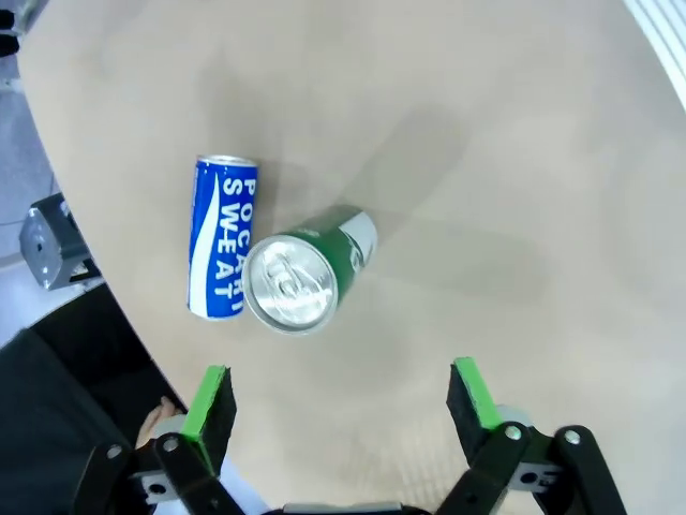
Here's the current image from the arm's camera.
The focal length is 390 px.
Of the pair the point at (x=414, y=128) and the point at (x=161, y=151), the one farther out is the point at (x=161, y=151).
The camera is separated from the point at (x=169, y=187) by fourteen inches.
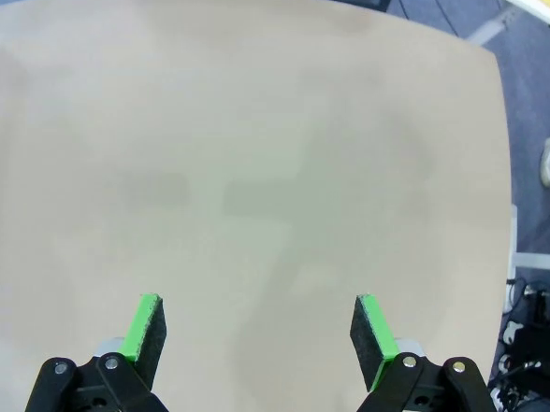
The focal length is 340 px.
Of the pair the point at (x=443, y=12) and the point at (x=430, y=410), the one farther out is the point at (x=443, y=12).
The camera is separated from the point at (x=67, y=130) by twelve inches.
